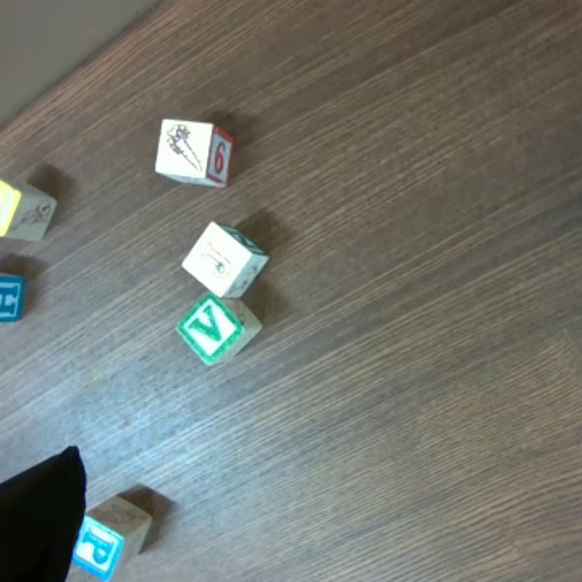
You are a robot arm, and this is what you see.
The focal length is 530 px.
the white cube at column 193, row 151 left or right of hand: left
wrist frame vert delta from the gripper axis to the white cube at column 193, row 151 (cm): 2.2 up
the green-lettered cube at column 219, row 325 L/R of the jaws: left
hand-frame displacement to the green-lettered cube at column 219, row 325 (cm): 6.4 left; 6.2 down; 17.4 forward
